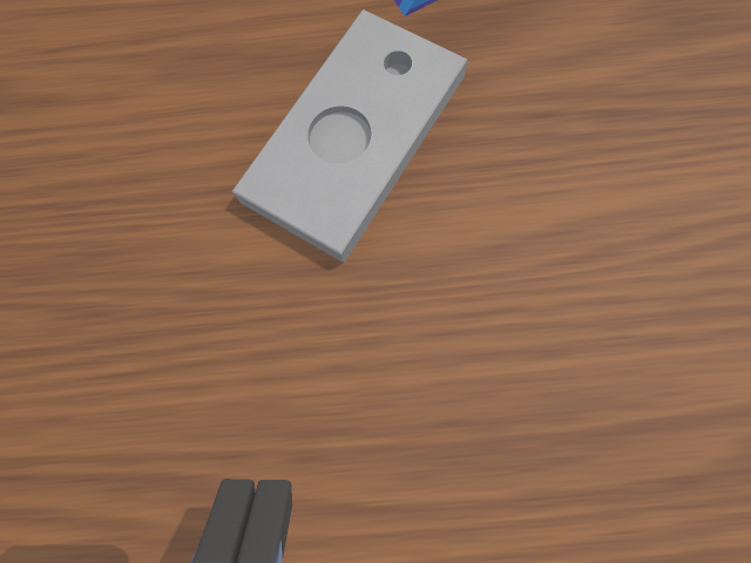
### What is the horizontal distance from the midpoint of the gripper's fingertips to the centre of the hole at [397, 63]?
13 centimetres.

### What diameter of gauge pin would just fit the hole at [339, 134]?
2 centimetres.

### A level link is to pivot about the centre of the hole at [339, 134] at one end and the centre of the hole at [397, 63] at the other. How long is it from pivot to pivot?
3 centimetres.

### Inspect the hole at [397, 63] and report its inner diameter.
1 centimetre.

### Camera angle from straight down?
15°.

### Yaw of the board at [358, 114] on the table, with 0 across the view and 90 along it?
59°.

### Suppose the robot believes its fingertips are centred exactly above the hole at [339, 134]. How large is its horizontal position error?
10 centimetres.

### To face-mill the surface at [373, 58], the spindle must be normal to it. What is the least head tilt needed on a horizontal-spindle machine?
90°.

